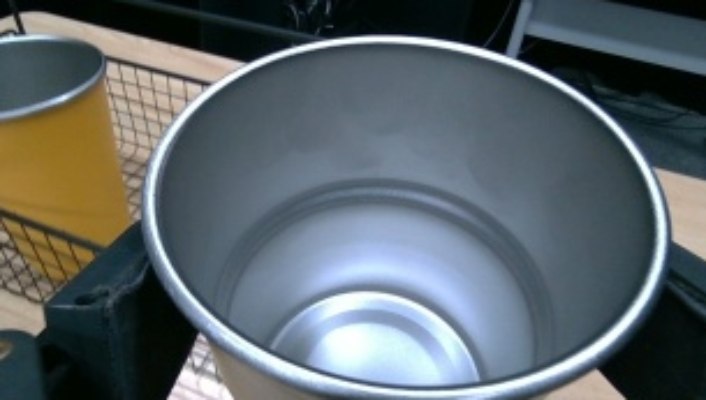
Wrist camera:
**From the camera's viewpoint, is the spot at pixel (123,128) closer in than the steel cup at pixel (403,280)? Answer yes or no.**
no

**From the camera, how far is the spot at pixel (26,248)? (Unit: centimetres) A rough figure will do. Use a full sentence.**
Relative to the camera, the spot at pixel (26,248) sits at a depth of 26 centimetres.

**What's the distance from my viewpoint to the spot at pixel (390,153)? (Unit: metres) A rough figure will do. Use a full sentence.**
The distance from the camera to the spot at pixel (390,153) is 0.11 metres.

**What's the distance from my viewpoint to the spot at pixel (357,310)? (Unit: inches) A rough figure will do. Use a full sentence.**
The camera is separated from the spot at pixel (357,310) by 5 inches.

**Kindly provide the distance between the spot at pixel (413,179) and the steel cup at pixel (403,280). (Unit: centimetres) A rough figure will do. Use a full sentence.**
The spot at pixel (413,179) and the steel cup at pixel (403,280) sit about 3 centimetres from each other.

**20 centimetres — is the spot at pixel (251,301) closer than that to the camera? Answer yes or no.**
yes

